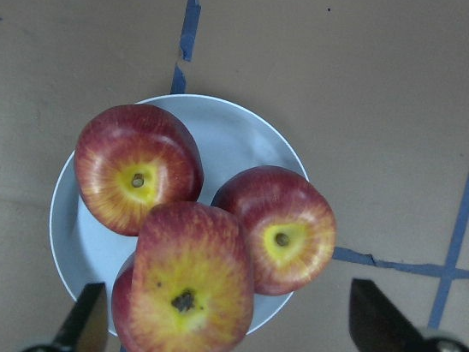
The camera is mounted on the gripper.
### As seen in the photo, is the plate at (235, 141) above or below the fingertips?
above

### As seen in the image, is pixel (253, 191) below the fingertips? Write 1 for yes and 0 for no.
0

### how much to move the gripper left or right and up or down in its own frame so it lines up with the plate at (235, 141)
right 1.4 centimeters, then up 4.9 centimeters

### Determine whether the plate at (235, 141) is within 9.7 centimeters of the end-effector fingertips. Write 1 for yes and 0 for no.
0

